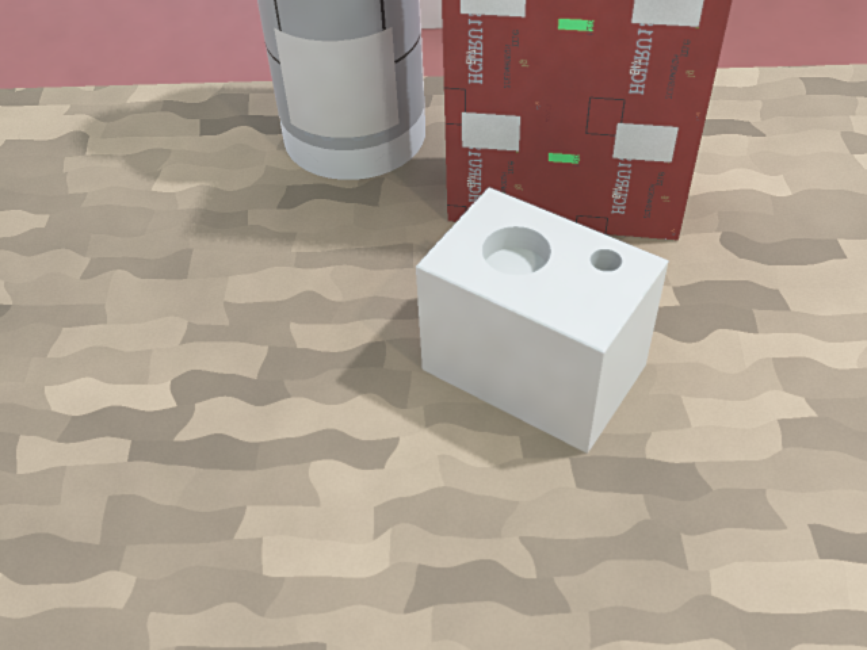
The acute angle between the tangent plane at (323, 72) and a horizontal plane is 90 degrees.
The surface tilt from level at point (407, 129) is 89 degrees.
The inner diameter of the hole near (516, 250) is 0.021 meters.
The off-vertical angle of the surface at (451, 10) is 0 degrees.
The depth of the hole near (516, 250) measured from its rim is 0.009 meters.
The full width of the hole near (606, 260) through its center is 0.009 meters.
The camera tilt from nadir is 41 degrees.
